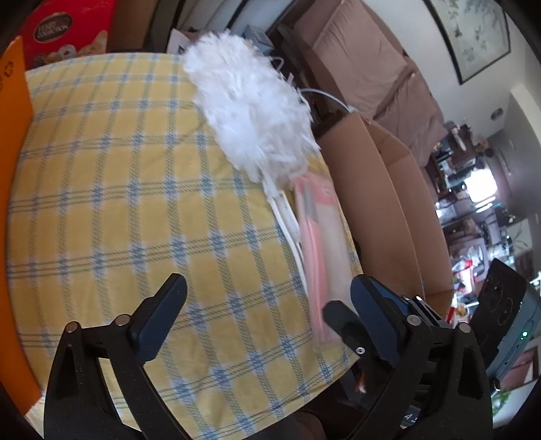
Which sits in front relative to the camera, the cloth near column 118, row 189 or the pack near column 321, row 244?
The cloth
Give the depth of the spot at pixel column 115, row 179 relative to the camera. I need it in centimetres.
12.0 centimetres
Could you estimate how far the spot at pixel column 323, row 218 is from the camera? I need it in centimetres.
19.6 centimetres
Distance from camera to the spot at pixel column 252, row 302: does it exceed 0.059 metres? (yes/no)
Yes
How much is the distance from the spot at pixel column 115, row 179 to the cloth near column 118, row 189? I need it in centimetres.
0.9 centimetres
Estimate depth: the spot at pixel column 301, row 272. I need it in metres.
0.170 metres
